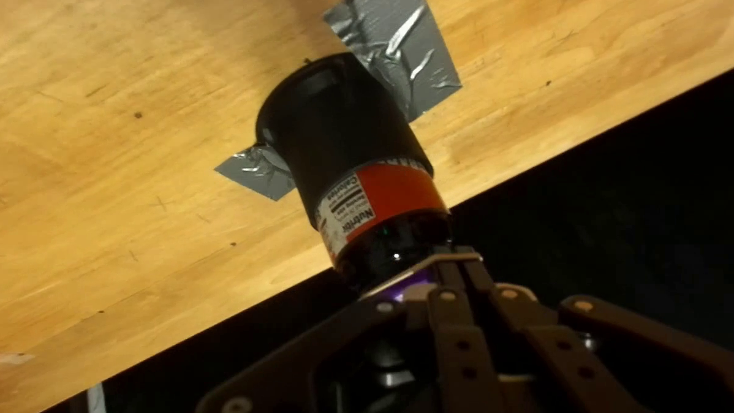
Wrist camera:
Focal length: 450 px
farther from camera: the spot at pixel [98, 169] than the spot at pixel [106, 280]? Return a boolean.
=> False
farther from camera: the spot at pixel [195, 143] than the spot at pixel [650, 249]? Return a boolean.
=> False
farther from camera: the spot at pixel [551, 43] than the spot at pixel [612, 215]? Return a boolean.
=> False
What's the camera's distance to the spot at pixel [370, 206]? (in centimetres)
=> About 22.9 centimetres.
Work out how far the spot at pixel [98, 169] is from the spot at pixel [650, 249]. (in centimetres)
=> About 86.0 centimetres.
